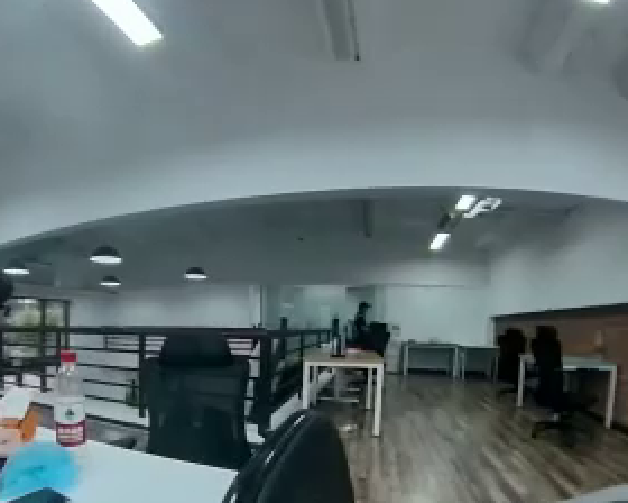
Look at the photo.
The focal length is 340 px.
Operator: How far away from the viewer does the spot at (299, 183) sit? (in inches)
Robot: 117.7 in.
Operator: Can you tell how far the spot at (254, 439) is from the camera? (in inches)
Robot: I'd say 98.4 in.
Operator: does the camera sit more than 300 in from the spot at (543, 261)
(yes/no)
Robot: no
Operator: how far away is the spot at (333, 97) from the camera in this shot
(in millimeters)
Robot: 3087 mm.
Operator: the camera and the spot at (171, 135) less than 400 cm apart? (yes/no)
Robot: yes
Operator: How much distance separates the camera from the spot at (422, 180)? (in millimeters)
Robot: It's roughly 2821 mm from the lens.
